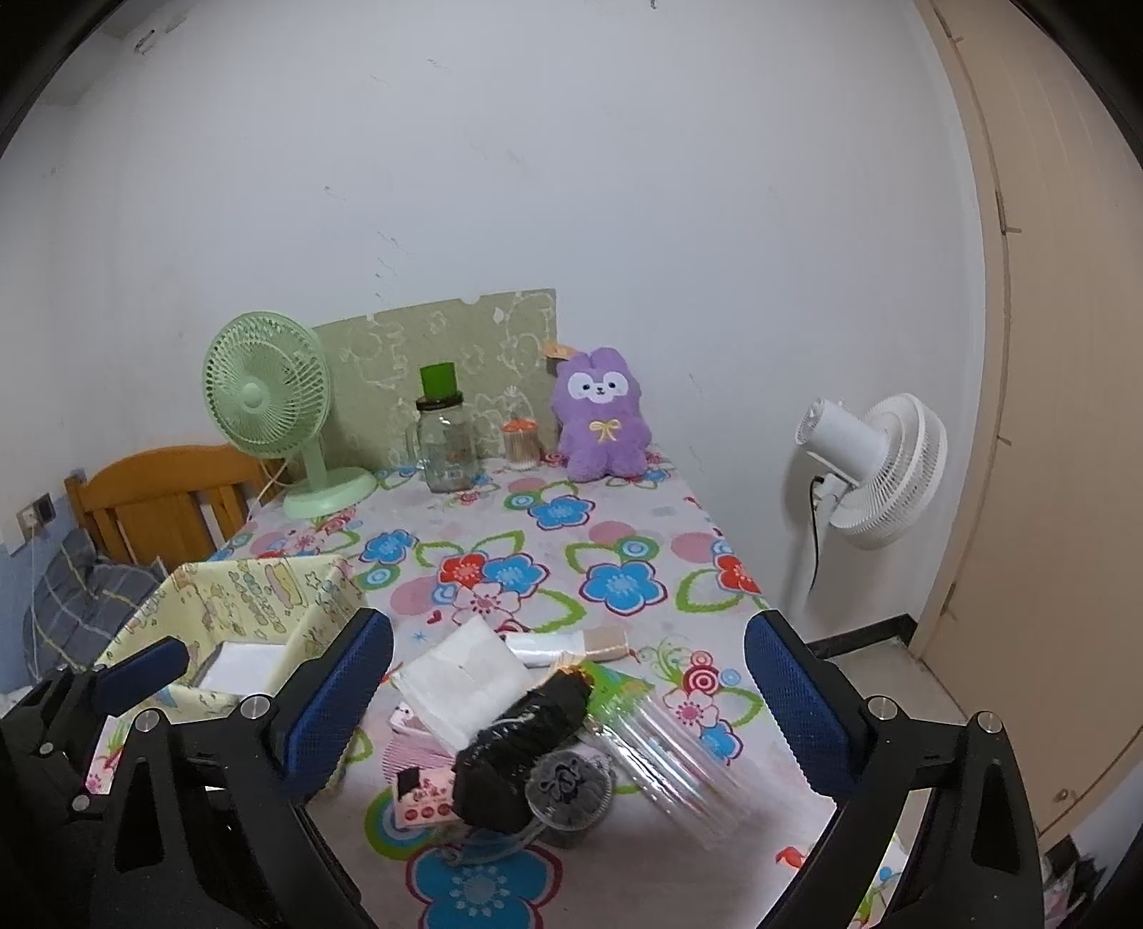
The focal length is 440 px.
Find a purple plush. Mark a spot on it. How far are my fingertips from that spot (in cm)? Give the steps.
Where the fingertips would meet: at (571, 611), depth ≈ 12.9 cm
Purple plush: at (605, 436), depth ≈ 61.3 cm
Forward = object depth - fingertip depth = 61.3 - 12.9 = 48.4 cm
Right of the fingertips ≈ 5.2 cm
Down from the fingertips ≈ -11.1 cm
Distance = √(forward² + right² + down²) = √(48.4² + 5.2² + (-11.1)²) = 49.9 cm
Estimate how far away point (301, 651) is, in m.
0.21
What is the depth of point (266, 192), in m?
0.53
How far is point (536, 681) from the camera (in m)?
0.30
